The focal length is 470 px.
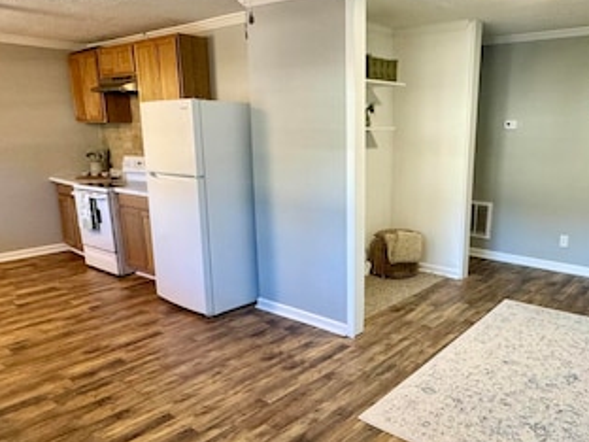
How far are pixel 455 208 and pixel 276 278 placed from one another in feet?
6.39

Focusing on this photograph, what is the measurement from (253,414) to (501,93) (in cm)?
406

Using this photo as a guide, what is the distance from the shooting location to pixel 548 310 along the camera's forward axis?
3584 mm

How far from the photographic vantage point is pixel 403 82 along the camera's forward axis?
461 centimetres

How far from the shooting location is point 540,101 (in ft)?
14.7

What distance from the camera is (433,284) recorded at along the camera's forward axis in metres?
4.41

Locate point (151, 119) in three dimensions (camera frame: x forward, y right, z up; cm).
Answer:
(385, -104, 76)

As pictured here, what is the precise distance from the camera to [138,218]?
4.64m

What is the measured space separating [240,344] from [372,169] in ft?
7.57

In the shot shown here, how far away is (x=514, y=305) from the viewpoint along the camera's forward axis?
3744 millimetres

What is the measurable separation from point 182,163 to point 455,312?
2433 mm

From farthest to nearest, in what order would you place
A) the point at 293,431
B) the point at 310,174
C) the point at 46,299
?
the point at 46,299
the point at 310,174
the point at 293,431

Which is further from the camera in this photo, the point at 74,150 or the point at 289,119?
the point at 74,150

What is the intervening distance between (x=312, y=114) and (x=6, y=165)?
12.8ft

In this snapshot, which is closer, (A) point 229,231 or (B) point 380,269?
(A) point 229,231

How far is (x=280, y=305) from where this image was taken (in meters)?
3.83

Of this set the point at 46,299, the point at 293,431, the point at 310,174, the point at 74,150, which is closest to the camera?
the point at 293,431

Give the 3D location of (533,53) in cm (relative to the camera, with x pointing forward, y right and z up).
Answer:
(449, 241, 166)

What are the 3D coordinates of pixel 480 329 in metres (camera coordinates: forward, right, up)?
(3.32, 1.41, -0.82)

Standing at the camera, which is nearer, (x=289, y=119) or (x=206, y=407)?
(x=206, y=407)

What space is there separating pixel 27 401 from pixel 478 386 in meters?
2.51

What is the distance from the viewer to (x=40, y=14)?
4256 mm

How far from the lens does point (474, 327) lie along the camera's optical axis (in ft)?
11.0
